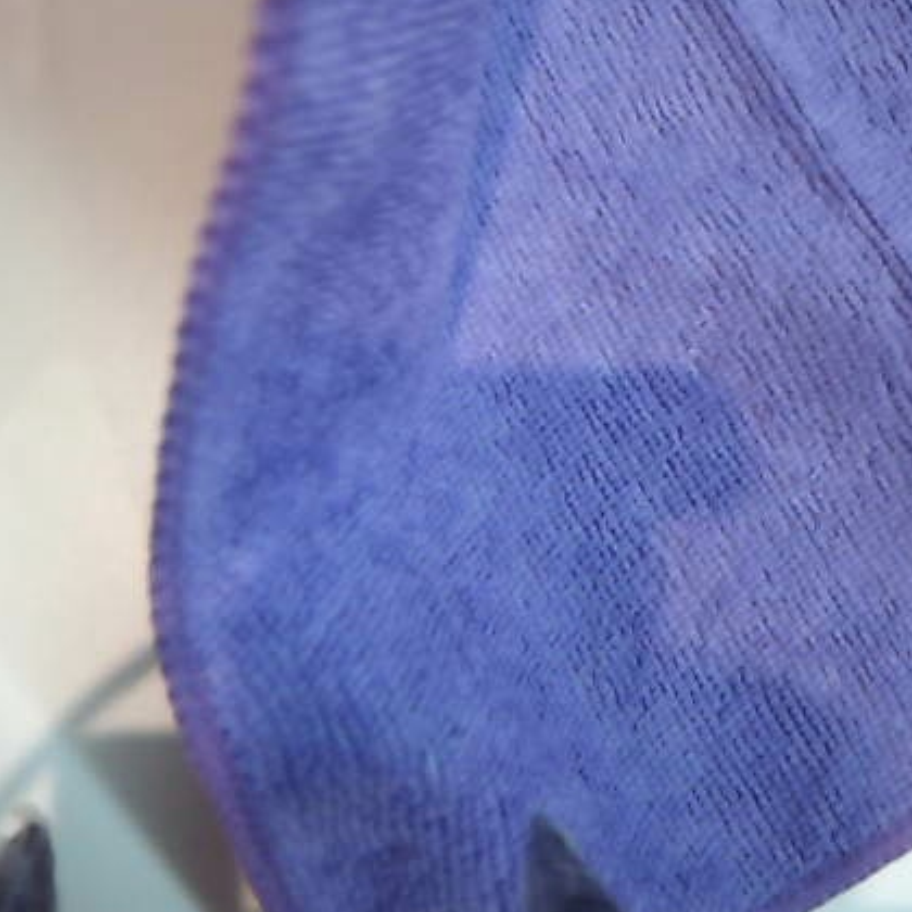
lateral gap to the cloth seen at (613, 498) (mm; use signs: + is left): -46
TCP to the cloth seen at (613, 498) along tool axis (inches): 3.0
